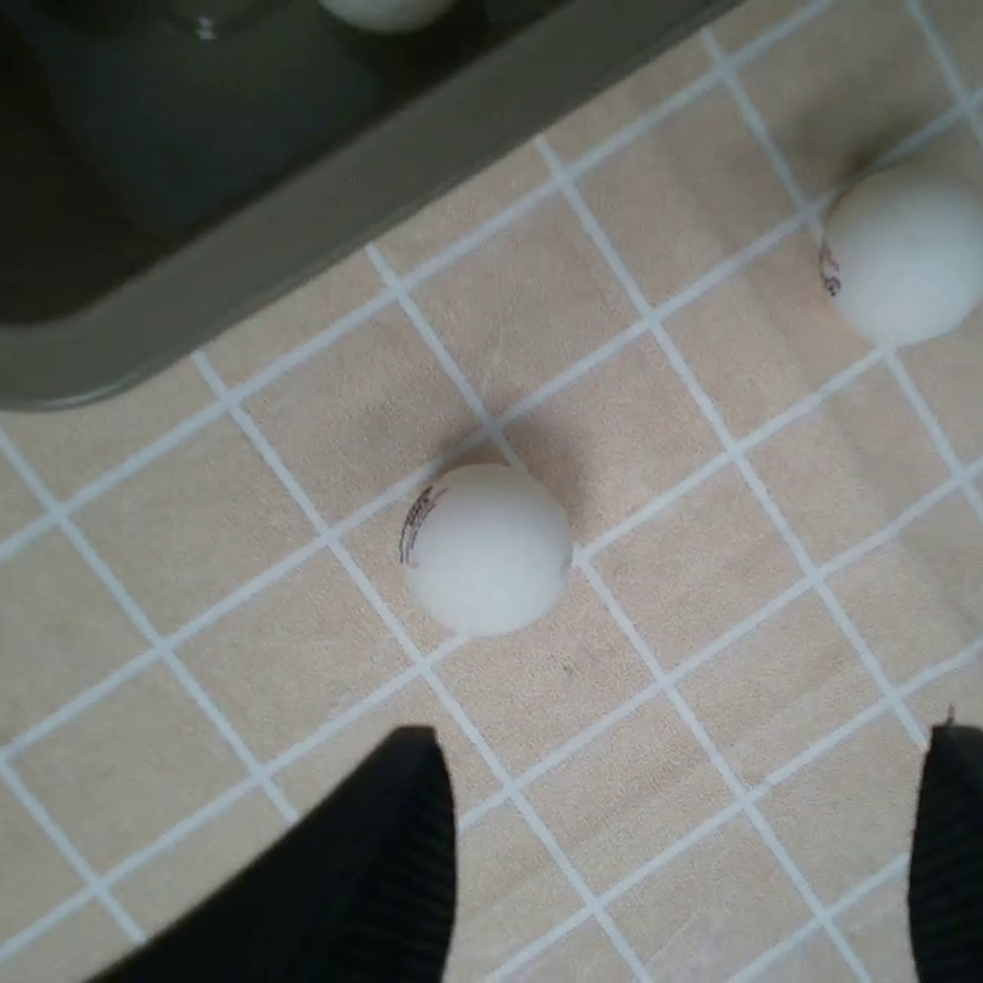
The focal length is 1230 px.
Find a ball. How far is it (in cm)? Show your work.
Pixel: (483, 554)
Endpoints: (453, 471), (520, 628)
Apparent size = √((520 - 453)² + (628 - 471)²) = 171 px
True size ≈ 3.9 cm
Depth = focal length · true size / apparent size = 1230 · 3.9 / 171 = 28.1 cm
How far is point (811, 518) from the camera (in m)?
0.318
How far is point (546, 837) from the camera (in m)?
0.319
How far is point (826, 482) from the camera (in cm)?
31.7
